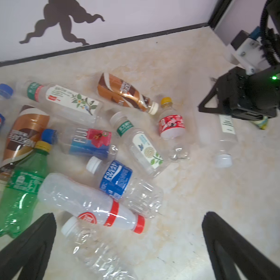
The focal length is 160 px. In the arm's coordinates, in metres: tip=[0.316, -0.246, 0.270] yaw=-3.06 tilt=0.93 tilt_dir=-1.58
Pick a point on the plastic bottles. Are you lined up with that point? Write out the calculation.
Plastic bottles: pixel (115, 179)
Going straight down, the gripper lands at: (111, 219)
Error right in the picture ≈ 0.004 m
Error up in the picture ≈ 0.062 m
Picture right, in the arm's axes = (cos(yaw), sin(yaw)) = (cos(-3.06), sin(-3.06)) = (-0.997, -0.082)
Picture up, in the arm's axes = (-sin(yaw), cos(yaw)) = (0.082, -0.997)
Move = error right · picture right + error up · picture up = 0.004 · (-0.997, -0.082) + 0.062 · (0.082, -0.997) = (0.001, -0.062) m
Goal = tip + move = (0.316, -0.246) + (0.001, -0.062) = (0.317, -0.308) m
Length of the move = √(0.001² + (-0.062)²) = 0.062 m
Lined up (within 0.02 m)? 0.062 ≥ 0.02, so no
